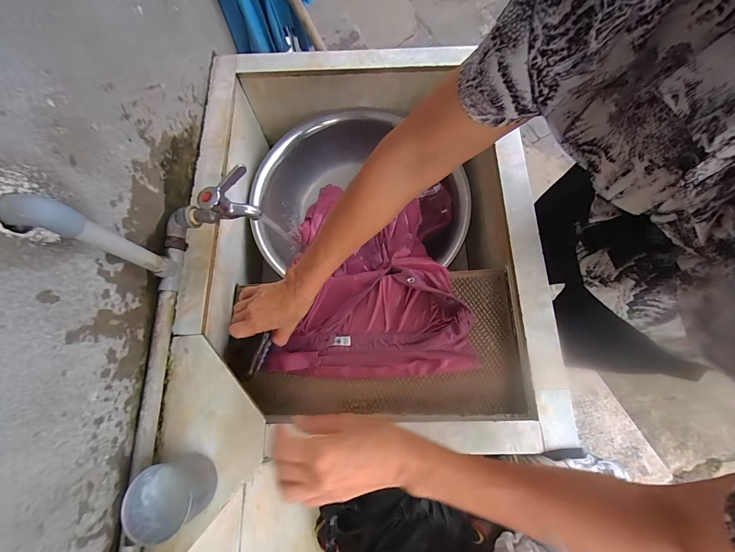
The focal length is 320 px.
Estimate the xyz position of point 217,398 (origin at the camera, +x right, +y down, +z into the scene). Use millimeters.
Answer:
(-196, 160, 414)

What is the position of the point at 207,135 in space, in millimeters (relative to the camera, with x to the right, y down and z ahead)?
(-267, -233, 526)

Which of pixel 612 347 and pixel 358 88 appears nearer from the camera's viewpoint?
pixel 612 347

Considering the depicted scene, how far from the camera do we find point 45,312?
0.27 metres

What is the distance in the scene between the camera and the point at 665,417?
104.1 centimetres

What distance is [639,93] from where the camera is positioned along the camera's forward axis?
206mm

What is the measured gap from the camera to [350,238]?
372 mm

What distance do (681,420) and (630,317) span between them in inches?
42.42

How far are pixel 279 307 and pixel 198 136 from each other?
32.2 centimetres

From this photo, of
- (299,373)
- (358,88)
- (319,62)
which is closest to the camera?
(299,373)

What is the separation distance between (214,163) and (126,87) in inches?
6.04

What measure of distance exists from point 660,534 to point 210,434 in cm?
44.6

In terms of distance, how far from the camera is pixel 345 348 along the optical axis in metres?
0.48

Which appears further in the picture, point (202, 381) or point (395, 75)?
point (395, 75)

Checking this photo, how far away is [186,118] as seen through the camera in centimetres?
48.3

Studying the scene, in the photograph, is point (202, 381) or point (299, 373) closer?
point (202, 381)

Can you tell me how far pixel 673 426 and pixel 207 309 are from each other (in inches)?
56.39

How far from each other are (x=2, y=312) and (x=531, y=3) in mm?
431

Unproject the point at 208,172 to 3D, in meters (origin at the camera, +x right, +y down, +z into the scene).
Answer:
(-0.254, -0.165, 0.506)

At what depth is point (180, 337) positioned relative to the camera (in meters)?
0.44

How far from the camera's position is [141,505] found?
0.34 metres

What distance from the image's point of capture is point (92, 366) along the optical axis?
0.32m

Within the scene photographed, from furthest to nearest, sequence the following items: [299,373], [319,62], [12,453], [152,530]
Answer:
[319,62] → [299,373] → [152,530] → [12,453]
